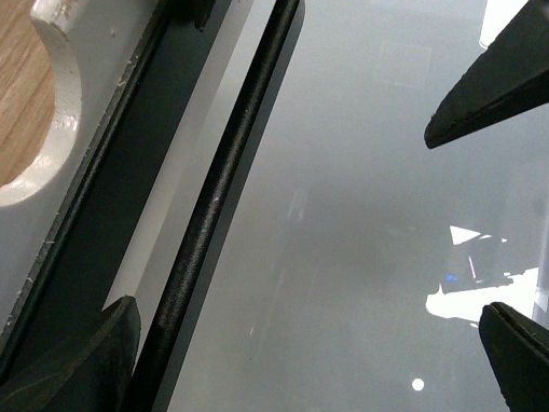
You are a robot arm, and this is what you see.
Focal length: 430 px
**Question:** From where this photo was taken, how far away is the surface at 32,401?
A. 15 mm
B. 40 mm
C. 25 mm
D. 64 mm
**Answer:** D

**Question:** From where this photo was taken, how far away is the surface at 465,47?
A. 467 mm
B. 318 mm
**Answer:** B

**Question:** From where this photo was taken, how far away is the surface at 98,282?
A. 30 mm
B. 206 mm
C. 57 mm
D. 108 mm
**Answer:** D

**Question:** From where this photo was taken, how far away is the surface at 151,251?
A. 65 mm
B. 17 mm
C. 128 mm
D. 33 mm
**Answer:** C

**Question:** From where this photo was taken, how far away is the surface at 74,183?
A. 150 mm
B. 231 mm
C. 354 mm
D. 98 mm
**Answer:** D

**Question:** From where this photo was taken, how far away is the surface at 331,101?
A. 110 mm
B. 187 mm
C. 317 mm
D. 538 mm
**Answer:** C

